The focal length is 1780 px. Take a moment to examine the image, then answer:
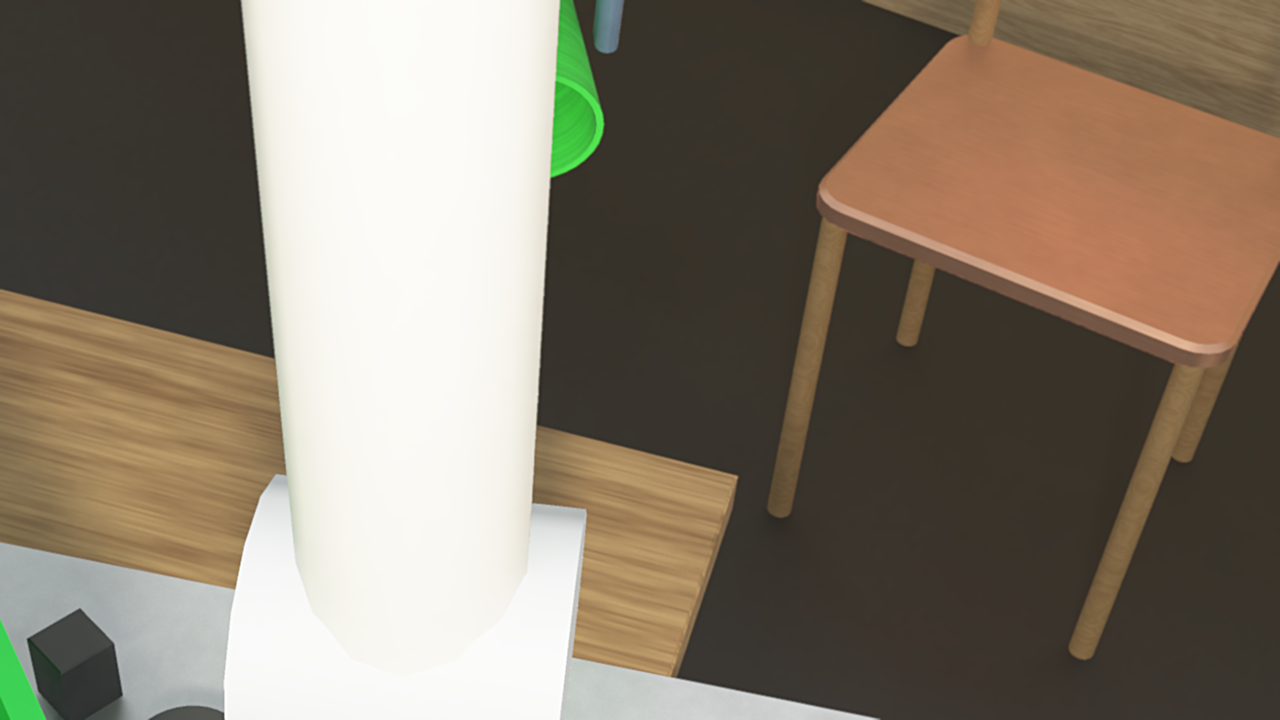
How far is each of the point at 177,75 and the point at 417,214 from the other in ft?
7.695

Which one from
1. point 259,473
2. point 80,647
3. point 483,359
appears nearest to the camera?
point 483,359

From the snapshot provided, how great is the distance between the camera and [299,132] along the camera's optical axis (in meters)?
0.464

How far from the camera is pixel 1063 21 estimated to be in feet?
9.438

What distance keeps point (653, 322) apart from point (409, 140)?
189.9 centimetres

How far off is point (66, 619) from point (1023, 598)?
4.650 feet

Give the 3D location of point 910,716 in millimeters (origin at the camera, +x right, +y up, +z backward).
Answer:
(288, -380, -1899)

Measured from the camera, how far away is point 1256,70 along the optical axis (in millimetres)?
2756

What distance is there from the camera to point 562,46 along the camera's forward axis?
802mm

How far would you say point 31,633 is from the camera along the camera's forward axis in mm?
861

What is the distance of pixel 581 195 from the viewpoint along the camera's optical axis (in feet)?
8.379

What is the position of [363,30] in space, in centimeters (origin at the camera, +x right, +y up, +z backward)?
(-6.7, 8.0, -43.2)

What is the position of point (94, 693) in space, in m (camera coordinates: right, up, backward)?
(-0.251, -0.154, -0.821)

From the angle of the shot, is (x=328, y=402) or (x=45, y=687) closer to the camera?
(x=328, y=402)

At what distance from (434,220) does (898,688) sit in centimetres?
153.7

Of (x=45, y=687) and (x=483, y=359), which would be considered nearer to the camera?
(x=483, y=359)

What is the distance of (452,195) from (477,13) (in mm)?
56

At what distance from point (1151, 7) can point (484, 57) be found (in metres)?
2.532

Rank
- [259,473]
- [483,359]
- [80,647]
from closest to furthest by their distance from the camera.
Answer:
1. [483,359]
2. [80,647]
3. [259,473]

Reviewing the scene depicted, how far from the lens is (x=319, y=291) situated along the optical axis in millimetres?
502

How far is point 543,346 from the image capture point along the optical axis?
2299 millimetres

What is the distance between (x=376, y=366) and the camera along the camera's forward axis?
20.31 inches

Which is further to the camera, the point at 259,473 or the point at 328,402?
the point at 259,473
